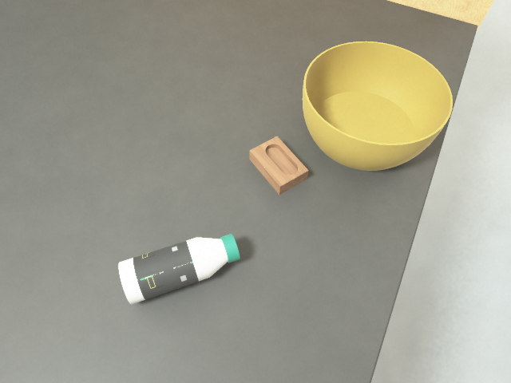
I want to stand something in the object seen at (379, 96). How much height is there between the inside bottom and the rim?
approx. 7.5cm
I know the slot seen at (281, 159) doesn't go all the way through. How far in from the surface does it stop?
approx. 0.7cm
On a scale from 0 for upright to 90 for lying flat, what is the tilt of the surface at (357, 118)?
approx. 90°
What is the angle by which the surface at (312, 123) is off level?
approx. 83°
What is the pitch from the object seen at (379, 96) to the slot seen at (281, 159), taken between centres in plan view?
approx. 14.1cm
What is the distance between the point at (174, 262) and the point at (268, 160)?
approx. 18.5cm
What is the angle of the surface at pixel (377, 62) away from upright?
approx. 8°
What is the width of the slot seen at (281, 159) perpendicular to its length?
approx. 2.3cm
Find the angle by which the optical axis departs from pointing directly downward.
approx. 33°
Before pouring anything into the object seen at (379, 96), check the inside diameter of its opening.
approx. 18.3cm
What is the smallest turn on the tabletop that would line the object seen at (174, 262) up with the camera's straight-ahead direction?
approx. 68°
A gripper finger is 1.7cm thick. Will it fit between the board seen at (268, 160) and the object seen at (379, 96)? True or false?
true
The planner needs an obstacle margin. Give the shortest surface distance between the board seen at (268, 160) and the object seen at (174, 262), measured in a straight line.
approx. 9.1cm
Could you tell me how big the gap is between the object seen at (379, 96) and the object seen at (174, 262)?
approx. 16.8cm
